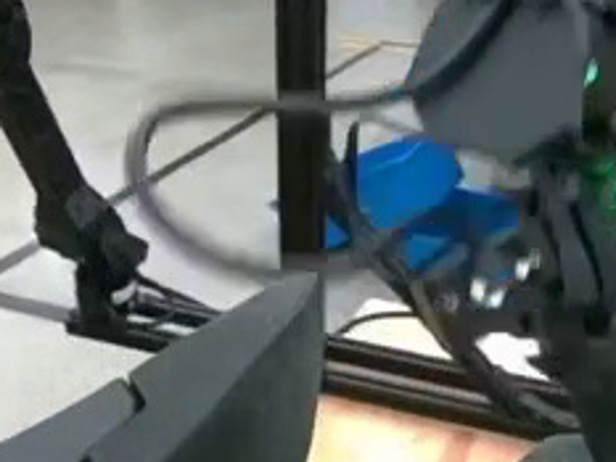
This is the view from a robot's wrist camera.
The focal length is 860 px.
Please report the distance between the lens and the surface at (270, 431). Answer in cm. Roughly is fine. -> Roughly 9 cm.
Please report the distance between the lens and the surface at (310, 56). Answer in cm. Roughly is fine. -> Roughly 74 cm.
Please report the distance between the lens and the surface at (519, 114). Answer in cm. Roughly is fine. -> Roughly 27 cm.
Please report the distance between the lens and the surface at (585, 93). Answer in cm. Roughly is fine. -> Roughly 26 cm.
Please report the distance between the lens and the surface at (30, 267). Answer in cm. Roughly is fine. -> Roughly 290 cm.
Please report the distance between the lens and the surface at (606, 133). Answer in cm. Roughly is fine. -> Roughly 28 cm.
